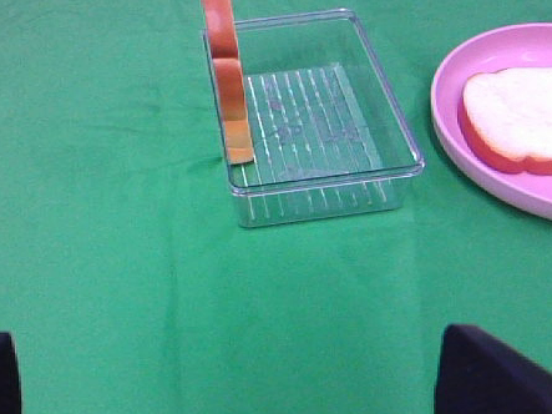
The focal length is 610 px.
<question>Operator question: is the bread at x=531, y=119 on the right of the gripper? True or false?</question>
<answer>True</answer>
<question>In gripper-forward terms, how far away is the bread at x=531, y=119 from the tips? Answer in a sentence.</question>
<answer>The along-axis distance from the fingertips to the bread at x=531, y=119 works out to 0.354 m.</answer>
